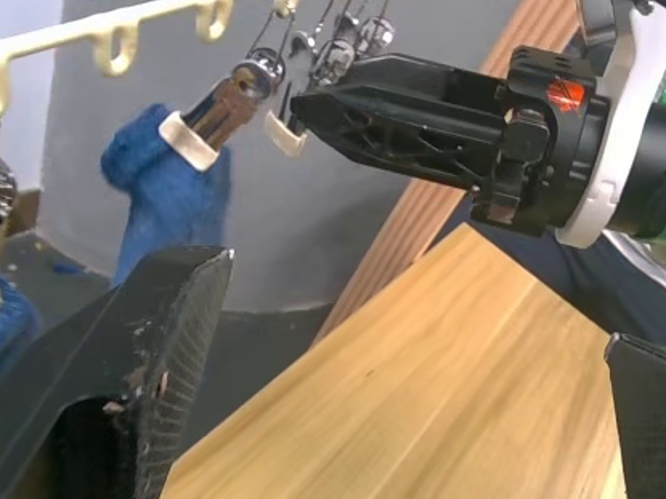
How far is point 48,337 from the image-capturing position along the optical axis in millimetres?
68

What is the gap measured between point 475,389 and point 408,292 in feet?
0.38

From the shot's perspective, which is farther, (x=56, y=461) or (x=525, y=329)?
(x=525, y=329)

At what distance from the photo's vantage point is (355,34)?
21.0cm

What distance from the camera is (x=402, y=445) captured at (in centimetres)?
42.8

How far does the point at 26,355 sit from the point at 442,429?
417mm

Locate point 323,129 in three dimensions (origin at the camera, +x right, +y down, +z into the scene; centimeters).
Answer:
(-0.3, -3.8, 20.6)

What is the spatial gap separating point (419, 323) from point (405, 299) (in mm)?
38

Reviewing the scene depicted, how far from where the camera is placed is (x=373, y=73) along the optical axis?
0.21 m

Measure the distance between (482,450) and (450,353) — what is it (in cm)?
8.6

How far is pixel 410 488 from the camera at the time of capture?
407 mm

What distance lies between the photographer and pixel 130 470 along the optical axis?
63 mm

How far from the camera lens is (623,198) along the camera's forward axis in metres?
0.19

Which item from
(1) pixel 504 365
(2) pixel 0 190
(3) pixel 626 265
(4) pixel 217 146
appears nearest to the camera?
(2) pixel 0 190

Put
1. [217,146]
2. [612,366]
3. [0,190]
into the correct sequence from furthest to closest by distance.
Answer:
[217,146]
[0,190]
[612,366]

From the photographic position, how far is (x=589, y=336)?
57.9cm

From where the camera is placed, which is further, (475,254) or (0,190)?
(475,254)

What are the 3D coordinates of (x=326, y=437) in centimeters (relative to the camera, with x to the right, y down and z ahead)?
(-0.5, 12.6, 42.2)

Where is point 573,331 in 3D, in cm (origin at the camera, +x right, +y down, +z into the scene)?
(22.7, 7.8, 58.3)

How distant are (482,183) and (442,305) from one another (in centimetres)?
37.3

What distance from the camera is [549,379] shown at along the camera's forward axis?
51.9cm

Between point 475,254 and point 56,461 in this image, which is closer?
point 56,461

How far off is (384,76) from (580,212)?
7.6 centimetres
